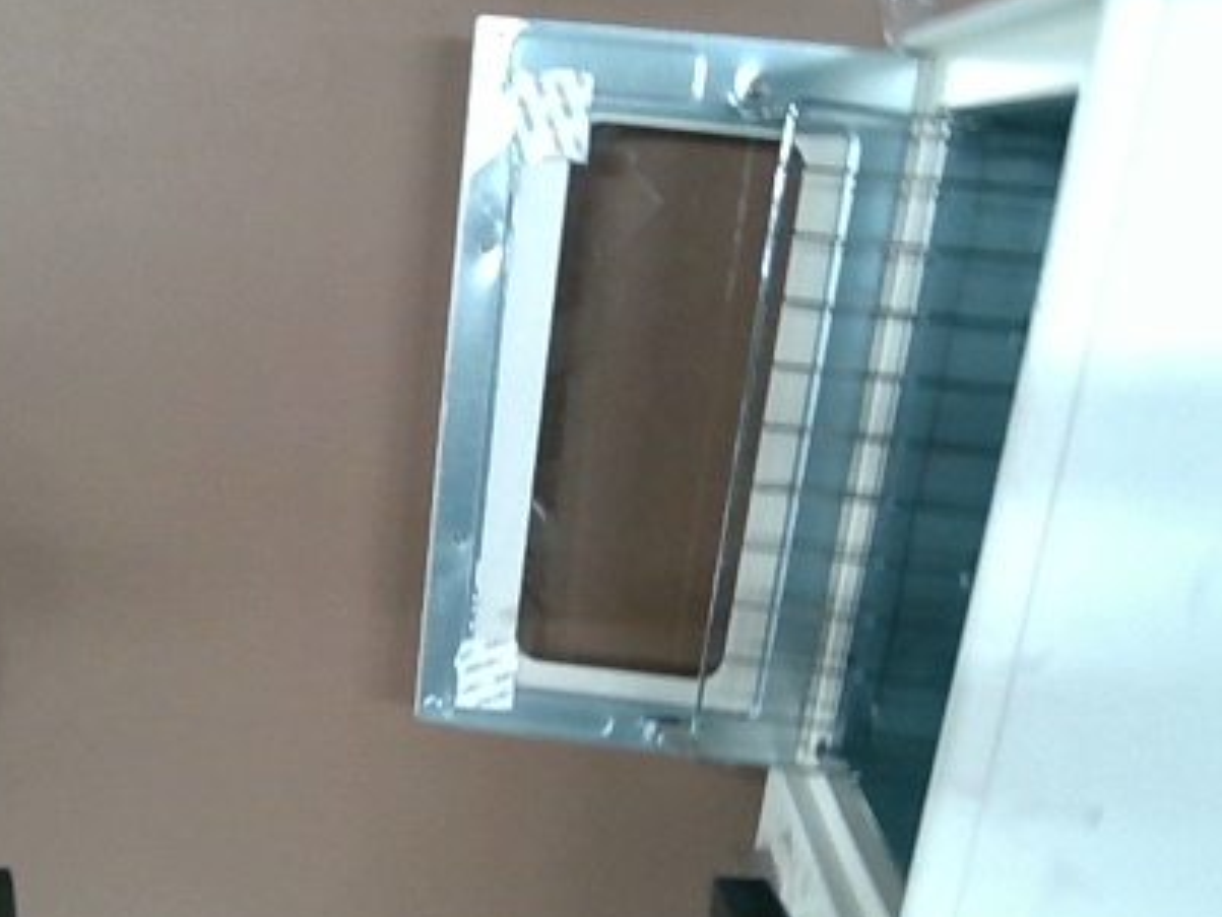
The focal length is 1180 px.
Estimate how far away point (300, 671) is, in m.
0.544
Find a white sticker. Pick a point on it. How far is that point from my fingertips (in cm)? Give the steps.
Where the fingertips would meet: pixel (384, 877), depth: about 15.5 cm
White sticker: pixel (550, 99), depth: about 44.0 cm
Ahead = object depth - fingertip depth = 44.0 - 15.5 = 28.5 cm
Right of the fingertips: about 4.4 cm
Down from the fingertips: about -19.4 cm
Straight-line distance = sqrt(ahead^2 + right^2 + down^2) = sqrt(28.5^2 + 4.4^2 + (-19.4)^2) = 34.8 cm
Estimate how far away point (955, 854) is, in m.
0.324
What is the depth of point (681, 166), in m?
0.481
